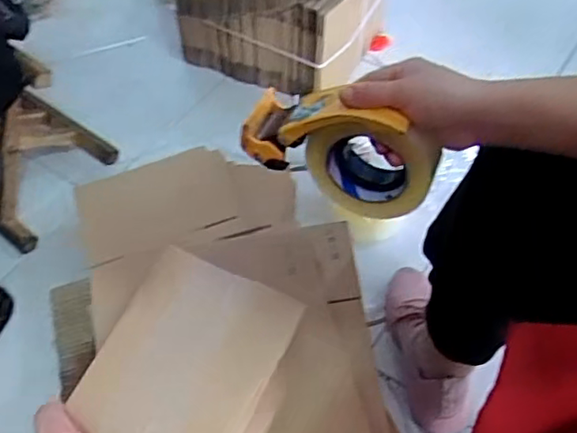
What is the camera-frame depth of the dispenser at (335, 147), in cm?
58.6
